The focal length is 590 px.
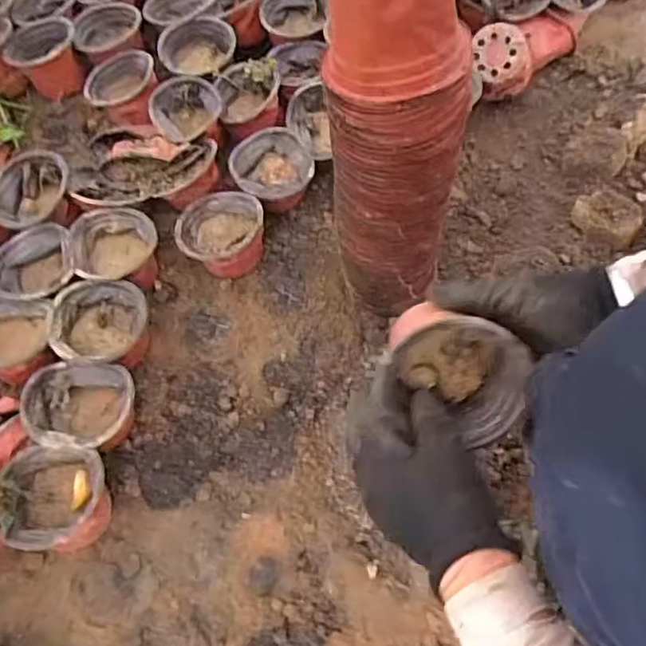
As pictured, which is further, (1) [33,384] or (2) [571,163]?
(2) [571,163]

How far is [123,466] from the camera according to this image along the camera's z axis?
0.60 m

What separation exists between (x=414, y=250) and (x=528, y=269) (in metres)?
0.16

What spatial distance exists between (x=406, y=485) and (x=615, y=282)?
187 millimetres

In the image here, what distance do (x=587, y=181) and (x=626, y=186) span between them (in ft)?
0.16

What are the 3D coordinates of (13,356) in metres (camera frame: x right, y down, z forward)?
(-0.333, 0.036, 0.632)

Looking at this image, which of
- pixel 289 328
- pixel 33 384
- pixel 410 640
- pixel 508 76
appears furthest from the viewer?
pixel 508 76

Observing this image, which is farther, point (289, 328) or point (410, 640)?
point (289, 328)

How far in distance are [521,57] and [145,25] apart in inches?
20.30

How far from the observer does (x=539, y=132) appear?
769mm

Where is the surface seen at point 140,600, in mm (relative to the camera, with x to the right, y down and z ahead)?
(-169, 258, 545)

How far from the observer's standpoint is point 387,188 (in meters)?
0.45

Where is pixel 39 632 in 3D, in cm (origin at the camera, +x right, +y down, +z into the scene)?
(-25.6, 27.9, 53.0)

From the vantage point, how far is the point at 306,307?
674mm

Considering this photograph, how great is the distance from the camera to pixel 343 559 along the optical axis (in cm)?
55.0

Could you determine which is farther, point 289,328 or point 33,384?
point 289,328

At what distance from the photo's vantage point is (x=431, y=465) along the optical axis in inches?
14.26

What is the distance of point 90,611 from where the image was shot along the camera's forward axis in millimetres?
541

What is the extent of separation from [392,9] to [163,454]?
0.46 m

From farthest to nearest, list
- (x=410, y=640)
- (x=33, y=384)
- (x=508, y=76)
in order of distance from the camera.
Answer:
(x=508, y=76)
(x=33, y=384)
(x=410, y=640)

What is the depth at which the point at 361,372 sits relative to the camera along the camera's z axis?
0.63m

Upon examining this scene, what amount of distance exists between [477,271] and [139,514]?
1.441ft

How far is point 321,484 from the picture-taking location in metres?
0.58
